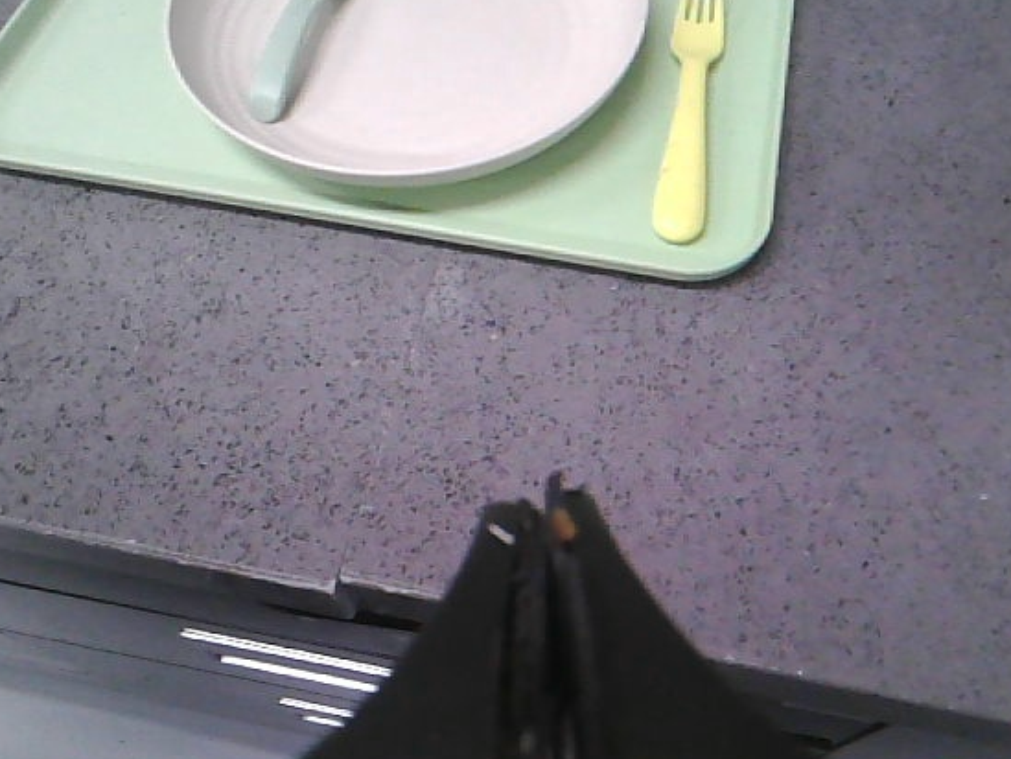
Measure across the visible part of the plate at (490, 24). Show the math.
Physical size ≈ 21.3 cm
Edges: (168, 43), (639, 43)
Apparent size = 639 − 168 = 471 px
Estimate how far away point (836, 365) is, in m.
0.355
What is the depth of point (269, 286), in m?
0.379
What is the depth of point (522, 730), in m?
0.071
